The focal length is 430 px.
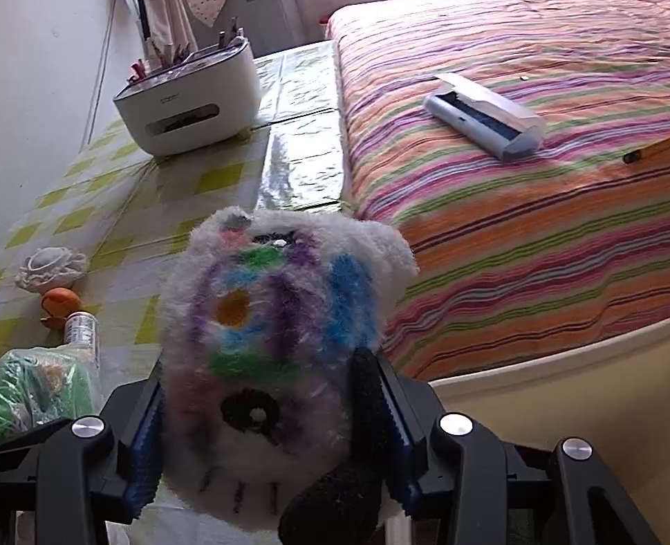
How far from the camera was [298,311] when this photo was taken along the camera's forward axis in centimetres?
9.6

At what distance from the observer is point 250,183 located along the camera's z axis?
44.8 centimetres

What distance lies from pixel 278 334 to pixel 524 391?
0.173 meters

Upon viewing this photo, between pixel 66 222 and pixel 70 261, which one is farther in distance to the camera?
pixel 66 222

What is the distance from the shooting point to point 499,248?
0.322 m

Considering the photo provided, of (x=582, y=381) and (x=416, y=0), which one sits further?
(x=416, y=0)

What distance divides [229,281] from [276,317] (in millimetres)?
15

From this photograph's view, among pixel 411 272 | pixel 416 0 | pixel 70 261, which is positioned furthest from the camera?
pixel 416 0

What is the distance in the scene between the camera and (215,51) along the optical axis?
534mm

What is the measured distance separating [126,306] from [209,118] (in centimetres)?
29.8

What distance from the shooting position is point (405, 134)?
1.439 feet

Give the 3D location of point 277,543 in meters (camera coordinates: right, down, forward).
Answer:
(-0.022, 0.129, 0.171)

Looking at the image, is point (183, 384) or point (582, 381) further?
point (582, 381)

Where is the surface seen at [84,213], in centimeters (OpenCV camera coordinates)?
(-34.1, -7.8, 50.8)

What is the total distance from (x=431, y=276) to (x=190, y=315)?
26.1 cm

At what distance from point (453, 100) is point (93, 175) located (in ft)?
1.879

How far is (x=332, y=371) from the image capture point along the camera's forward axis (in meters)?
0.090

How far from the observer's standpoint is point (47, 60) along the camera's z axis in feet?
2.934

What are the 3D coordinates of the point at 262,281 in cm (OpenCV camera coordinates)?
(-1.7, 0.2, 9.9)

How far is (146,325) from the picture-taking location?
1.011 feet

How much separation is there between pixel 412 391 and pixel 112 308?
0.318 m

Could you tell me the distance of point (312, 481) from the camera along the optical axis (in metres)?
0.084

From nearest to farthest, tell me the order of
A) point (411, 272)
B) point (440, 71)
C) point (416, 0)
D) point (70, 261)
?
1. point (411, 272)
2. point (70, 261)
3. point (440, 71)
4. point (416, 0)
